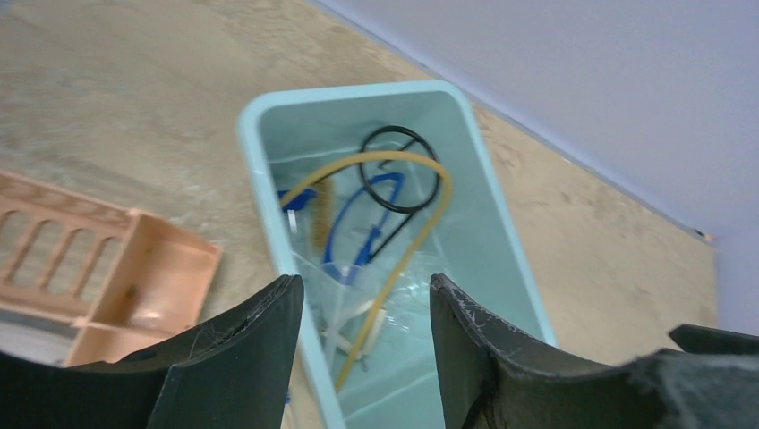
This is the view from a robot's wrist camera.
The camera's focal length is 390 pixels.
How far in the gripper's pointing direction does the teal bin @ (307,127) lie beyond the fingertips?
202 millimeters
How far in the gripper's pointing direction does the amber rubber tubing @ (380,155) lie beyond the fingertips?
170 millimeters
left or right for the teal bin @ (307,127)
Left
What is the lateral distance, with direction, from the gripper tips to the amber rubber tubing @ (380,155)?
4 millimeters to the right
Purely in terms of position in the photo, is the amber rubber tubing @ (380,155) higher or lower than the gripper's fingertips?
Higher
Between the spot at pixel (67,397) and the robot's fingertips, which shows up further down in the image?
The spot at pixel (67,397)
